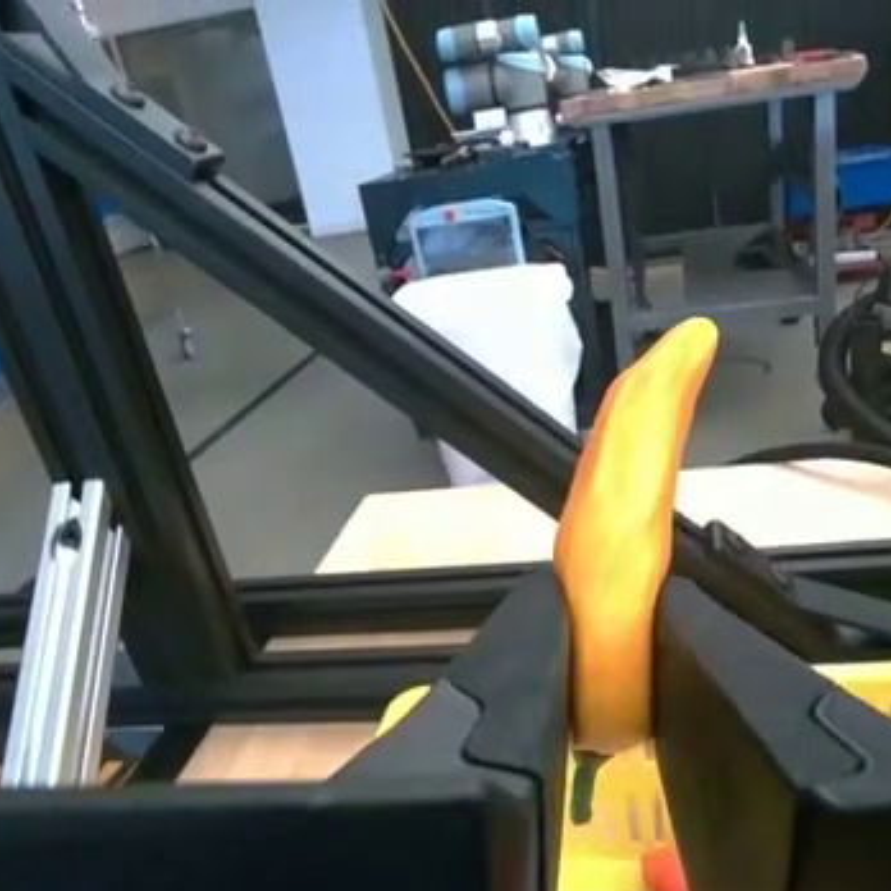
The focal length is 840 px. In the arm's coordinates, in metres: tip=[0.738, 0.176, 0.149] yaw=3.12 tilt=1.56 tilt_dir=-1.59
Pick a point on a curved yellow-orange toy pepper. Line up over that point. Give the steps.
Curved yellow-orange toy pepper: pixel (626, 523)
Going straight down, the gripper lands at: (618, 607)
Gap right in the picture ≈ 0.002 m
Gap up in the picture ≈ -0.004 m
Picture right, in the arm's axes = (cos(yaw), sin(yaw)) = (cos(3.12), sin(3.12)) = (-1.000, 0.022)
Picture up, in the arm's axes = (-sin(yaw), cos(yaw)) = (-0.022, -1.000)
Move = gap right × picture right + gap up × picture up = 0.002 × (-1.000, 0.022) + (-0.004) × (-0.022, -1.000) = (-0.002, 0.004) m
Target = tip + move = (0.738, 0.176) + (-0.002, 0.004) = (0.736, 0.180) m
Length of the move = √((-0.002)² + 0.004²) = 0.004 m
Lined up already (within 0.02 m)? 0.004 < 0.02, so yes
